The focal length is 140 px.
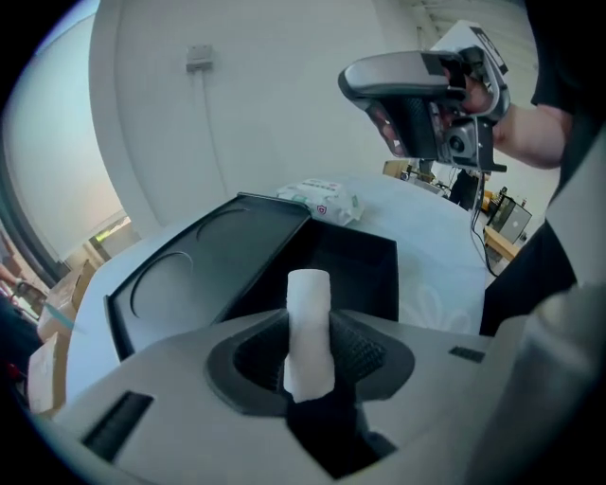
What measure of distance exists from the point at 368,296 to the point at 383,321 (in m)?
0.127

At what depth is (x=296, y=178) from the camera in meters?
0.670

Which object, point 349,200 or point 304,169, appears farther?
point 304,169

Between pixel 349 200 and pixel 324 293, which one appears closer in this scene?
pixel 324 293

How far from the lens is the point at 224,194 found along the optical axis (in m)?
0.521

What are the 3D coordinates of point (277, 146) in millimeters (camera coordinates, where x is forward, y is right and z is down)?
(535, -113, -404)

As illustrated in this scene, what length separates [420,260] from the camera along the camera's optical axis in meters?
0.212

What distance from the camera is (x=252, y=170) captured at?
53.3 cm

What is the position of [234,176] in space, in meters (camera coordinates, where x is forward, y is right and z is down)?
(0.505, -0.279, -0.258)

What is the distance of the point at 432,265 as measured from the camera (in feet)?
0.652

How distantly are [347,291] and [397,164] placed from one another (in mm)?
1372

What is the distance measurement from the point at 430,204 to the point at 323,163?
21.30 inches

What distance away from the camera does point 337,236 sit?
0.207 meters

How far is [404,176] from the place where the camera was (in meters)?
1.153

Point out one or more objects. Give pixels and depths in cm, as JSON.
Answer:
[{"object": "cylinder", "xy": [308, 332], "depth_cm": 8.5}]

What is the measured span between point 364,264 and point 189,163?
0.603 meters

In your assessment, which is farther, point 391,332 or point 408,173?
point 408,173

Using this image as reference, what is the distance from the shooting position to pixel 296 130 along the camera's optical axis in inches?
21.07
